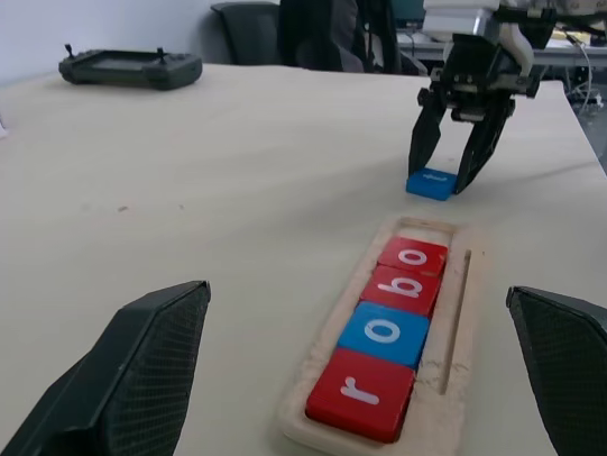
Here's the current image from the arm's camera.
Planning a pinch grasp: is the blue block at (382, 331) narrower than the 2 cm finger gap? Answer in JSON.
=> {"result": false}
